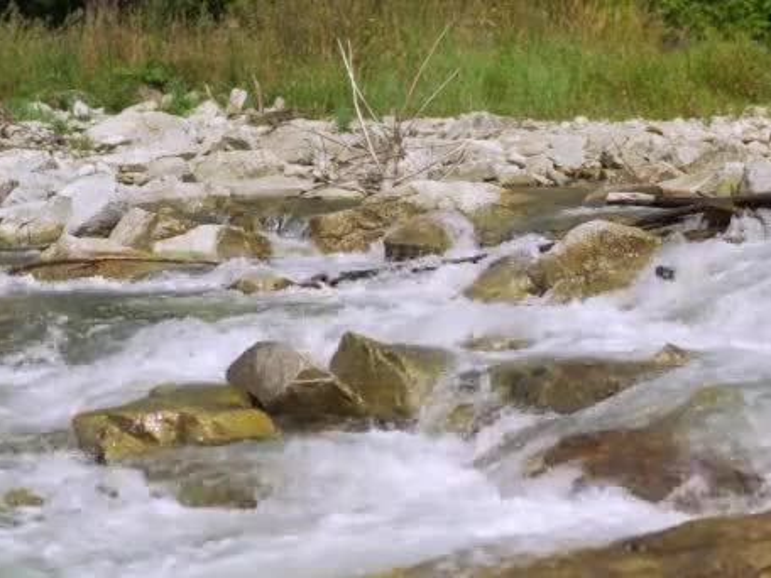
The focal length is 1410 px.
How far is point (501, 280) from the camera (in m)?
5.938
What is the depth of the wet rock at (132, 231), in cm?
714.1
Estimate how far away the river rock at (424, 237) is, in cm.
669.9
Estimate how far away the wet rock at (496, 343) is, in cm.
513.3
